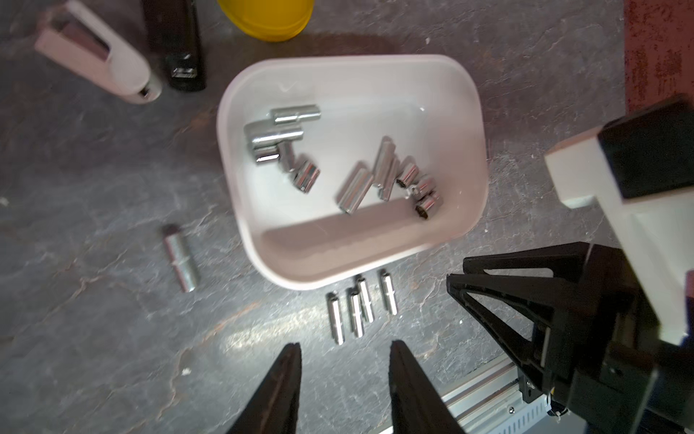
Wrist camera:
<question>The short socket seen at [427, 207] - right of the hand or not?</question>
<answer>yes</answer>
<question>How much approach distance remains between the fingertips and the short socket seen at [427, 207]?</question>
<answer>0.196m</answer>
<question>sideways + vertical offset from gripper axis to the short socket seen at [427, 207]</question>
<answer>0.097m to the right, then 0.032m down</answer>
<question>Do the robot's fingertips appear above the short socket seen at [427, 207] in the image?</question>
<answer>no</answer>
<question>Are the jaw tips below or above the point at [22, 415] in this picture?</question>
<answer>above</answer>
